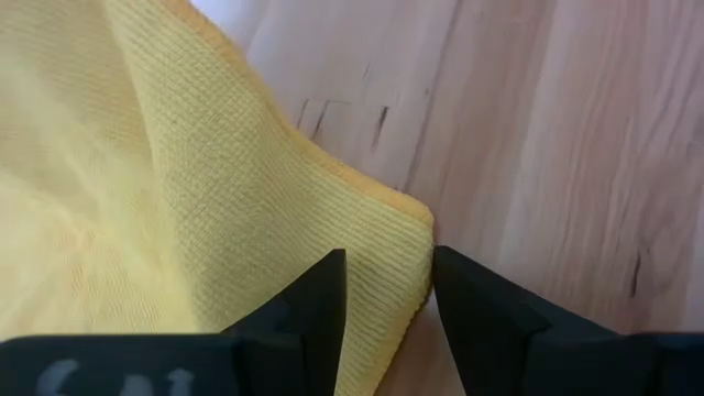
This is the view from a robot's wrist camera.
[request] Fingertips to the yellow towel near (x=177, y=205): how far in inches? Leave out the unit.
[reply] 2.5
